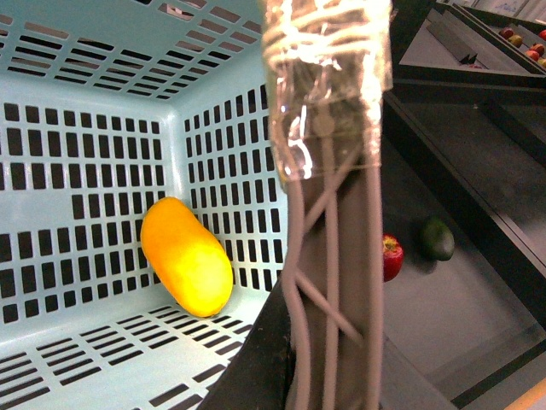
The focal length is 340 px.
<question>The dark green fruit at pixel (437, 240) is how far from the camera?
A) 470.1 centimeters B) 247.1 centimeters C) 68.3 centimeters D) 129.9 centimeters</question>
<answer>C</answer>
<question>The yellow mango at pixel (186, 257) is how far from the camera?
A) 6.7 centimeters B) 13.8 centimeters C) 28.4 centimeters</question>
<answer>C</answer>
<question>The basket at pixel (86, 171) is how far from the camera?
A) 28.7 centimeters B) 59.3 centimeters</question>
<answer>A</answer>
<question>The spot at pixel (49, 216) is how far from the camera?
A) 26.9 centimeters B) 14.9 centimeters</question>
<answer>A</answer>
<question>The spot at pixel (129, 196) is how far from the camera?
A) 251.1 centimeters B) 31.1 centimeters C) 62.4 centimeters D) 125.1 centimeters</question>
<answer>B</answer>
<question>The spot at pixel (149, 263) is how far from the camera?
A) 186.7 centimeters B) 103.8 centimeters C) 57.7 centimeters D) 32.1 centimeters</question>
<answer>D</answer>
